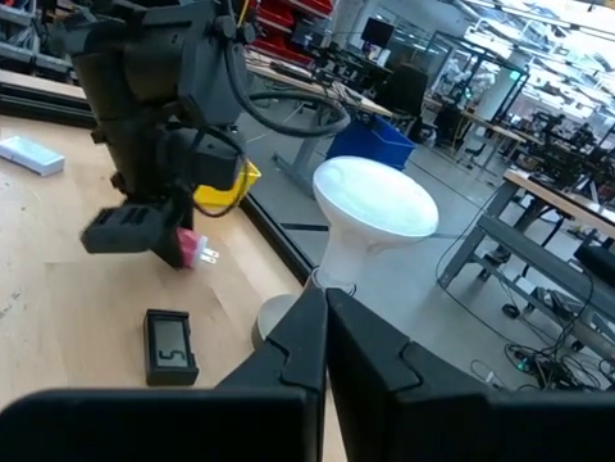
Operator: i need the depth for the spot at pixel <24, 104>
Give it in cm. No need to be exact. Reply in plain English.
Robot: Estimated at 53 centimetres.
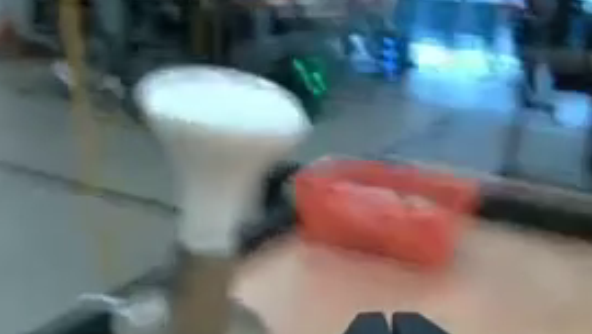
Operator: i need the depth for the spot at pixel <42, 18>
Give it in cm. No need to be exact. Reply in plain English.
Robot: Estimated at 504 centimetres.
